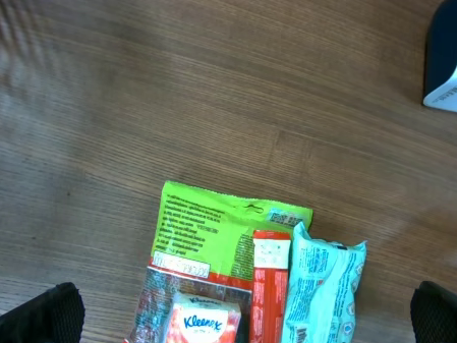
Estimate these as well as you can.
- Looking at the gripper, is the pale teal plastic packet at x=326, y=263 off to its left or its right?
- Right, no doubt.
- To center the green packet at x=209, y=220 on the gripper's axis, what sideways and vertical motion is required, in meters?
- The in-plane displacement from the gripper axis to the green packet at x=209, y=220 amounts to 0.034 m to the left and 0.082 m down.
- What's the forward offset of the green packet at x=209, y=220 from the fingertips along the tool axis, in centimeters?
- Looks like 17.2 cm.
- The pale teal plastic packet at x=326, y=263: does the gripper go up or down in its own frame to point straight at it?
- For pointing at the pale teal plastic packet at x=326, y=263, the required vertical shift in the end effector's frame is down.
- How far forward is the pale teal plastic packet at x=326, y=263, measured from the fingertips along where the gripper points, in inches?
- About 6.2 in along the axis.
